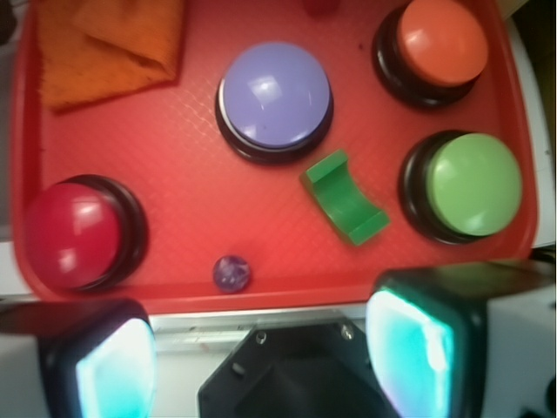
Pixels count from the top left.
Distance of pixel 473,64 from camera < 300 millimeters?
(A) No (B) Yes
(B)
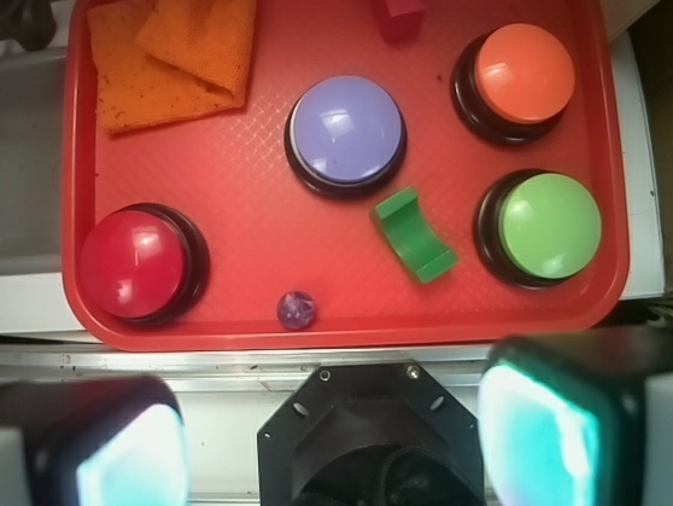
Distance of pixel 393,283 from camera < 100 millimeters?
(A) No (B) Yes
(A)
